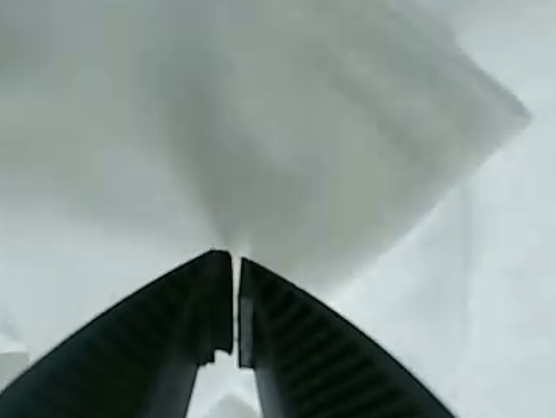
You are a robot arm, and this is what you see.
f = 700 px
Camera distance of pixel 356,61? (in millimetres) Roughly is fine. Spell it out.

one hundred thirty-six millimetres

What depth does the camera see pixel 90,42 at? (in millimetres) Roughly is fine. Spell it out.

one hundred thirty-two millimetres

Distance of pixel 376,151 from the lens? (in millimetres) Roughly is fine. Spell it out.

one hundred forty-six millimetres

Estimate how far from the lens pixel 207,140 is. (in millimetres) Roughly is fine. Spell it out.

one hundred forty-three millimetres

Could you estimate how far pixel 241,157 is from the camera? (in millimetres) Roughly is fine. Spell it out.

one hundred forty-five millimetres

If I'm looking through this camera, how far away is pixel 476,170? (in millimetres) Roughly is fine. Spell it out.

one hundred forty-nine millimetres

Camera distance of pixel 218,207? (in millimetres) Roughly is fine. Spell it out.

one hundred fifty-one millimetres

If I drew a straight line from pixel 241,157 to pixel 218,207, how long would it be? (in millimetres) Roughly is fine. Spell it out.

thirteen millimetres

